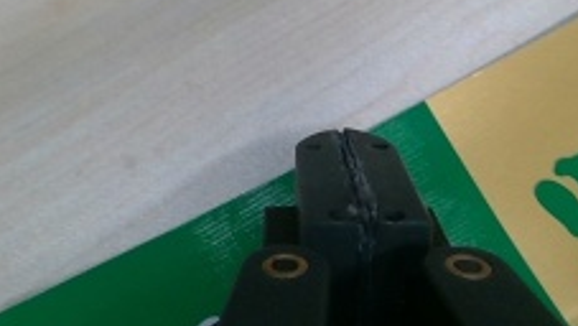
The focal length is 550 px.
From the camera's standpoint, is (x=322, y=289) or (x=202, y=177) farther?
(x=202, y=177)

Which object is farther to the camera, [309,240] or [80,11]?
[80,11]

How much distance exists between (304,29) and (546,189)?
6.3 cm

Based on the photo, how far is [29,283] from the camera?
0.118 metres

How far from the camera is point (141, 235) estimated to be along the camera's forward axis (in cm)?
11.9

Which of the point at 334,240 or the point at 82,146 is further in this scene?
the point at 82,146

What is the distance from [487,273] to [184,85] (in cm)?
8.1

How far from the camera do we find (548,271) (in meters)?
0.108

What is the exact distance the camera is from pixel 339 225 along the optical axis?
0.077 m

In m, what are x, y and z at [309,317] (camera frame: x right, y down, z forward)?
(0.002, 0.017, 0.063)

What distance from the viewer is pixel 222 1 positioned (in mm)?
131

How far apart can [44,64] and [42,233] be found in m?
0.040

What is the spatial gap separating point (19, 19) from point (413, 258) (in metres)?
0.111

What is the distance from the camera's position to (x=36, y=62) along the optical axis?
130 millimetres

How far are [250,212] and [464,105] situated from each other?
0.052 m

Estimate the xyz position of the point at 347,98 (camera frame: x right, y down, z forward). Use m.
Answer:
(0.013, -0.015, 0.123)

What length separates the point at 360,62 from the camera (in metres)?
0.125

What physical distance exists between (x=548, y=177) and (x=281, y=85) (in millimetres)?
60

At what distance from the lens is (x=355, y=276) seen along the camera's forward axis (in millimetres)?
78

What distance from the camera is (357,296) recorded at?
0.079 m

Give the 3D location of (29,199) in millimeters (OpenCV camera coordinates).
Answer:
(-57, 8, 122)
